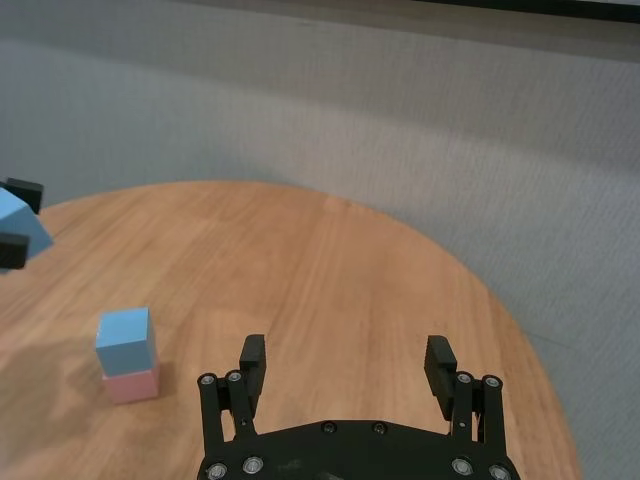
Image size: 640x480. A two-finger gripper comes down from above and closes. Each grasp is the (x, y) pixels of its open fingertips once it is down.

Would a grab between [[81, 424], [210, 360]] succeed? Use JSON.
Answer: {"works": false, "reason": "slips"}

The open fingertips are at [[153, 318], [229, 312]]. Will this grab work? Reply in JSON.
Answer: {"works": false, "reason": "misses"}

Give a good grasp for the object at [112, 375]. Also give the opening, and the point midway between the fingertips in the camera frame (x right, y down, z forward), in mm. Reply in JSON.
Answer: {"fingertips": [[92, 363], [173, 351]], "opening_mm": 53, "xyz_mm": [-130, 80, 274]}

